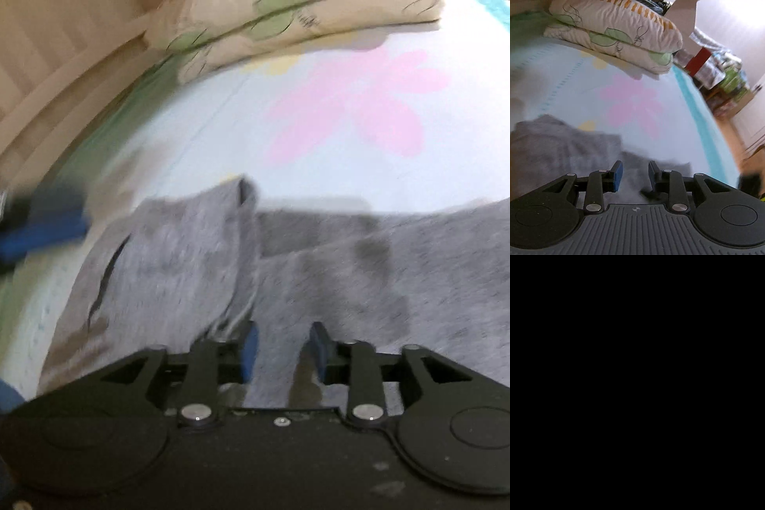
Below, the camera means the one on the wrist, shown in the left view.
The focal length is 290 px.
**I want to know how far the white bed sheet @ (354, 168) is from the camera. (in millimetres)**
245 millimetres

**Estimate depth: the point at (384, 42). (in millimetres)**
407 millimetres

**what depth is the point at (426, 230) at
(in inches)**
6.9 inches

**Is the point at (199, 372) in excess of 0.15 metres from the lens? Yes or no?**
No

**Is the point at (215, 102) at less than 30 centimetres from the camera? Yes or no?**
No

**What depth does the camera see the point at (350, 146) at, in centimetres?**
26.6 centimetres

